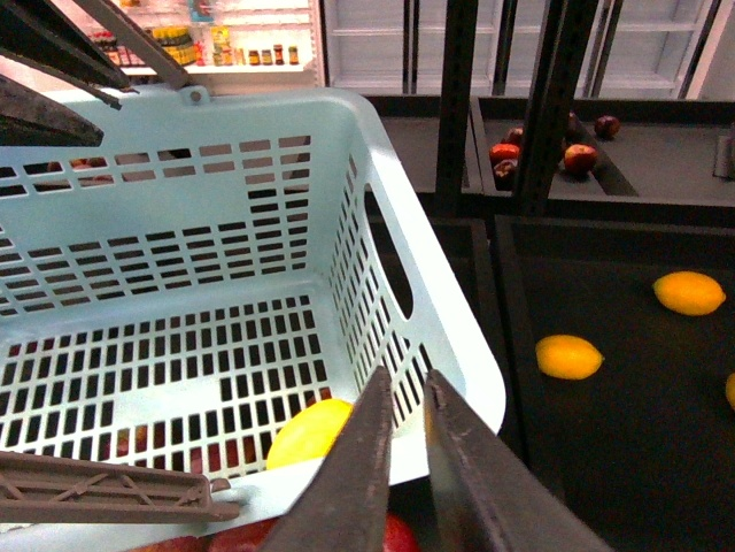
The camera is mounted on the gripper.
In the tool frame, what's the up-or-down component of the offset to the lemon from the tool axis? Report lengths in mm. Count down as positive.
179

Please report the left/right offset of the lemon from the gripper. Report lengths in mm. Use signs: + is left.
50

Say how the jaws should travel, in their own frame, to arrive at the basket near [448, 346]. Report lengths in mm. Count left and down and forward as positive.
[-30, 67, 98]

